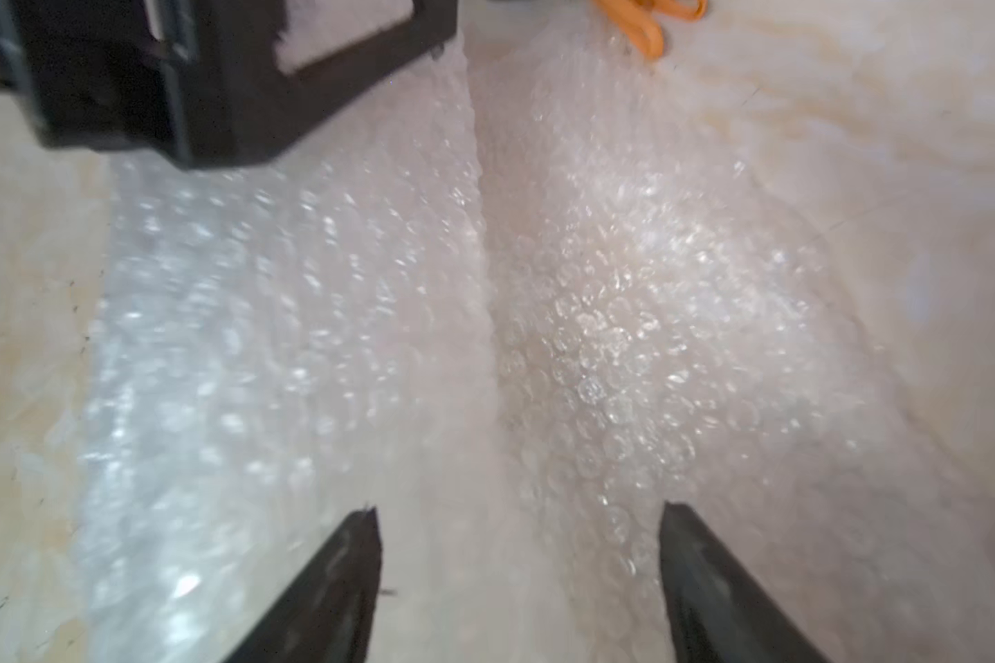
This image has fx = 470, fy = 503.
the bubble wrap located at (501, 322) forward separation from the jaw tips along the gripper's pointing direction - 9.4 cm
